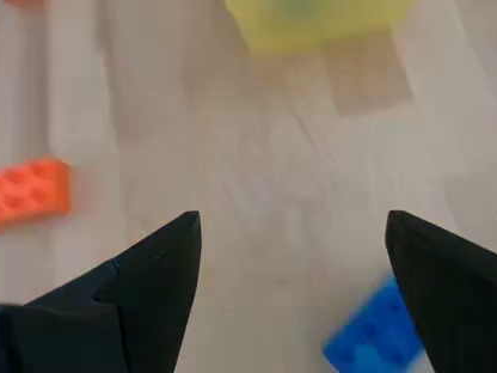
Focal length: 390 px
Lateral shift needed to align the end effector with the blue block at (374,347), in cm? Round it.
4cm right
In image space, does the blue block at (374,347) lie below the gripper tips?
yes
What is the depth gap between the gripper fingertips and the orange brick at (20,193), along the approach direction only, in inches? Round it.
4in
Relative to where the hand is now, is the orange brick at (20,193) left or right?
left
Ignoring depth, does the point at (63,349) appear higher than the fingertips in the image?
no
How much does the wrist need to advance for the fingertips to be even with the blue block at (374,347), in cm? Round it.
4cm
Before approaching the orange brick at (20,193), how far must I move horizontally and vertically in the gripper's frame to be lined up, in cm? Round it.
15cm left; 4cm down
